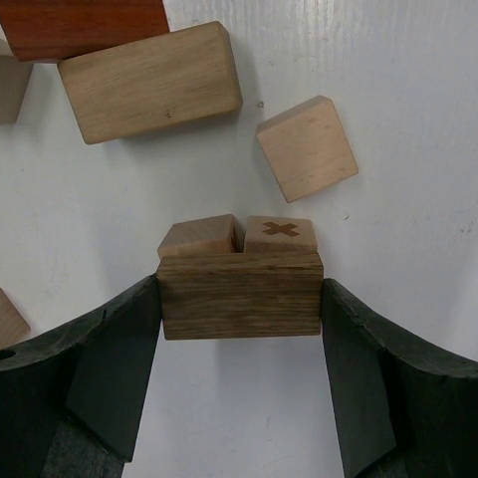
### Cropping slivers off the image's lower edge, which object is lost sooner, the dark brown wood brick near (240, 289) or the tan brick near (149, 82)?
the dark brown wood brick

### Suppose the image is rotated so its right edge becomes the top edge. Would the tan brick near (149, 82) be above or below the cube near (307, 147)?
below

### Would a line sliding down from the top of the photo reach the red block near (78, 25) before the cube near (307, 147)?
yes

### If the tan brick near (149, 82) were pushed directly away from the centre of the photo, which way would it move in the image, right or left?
left

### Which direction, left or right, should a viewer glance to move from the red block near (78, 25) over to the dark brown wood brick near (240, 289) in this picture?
right

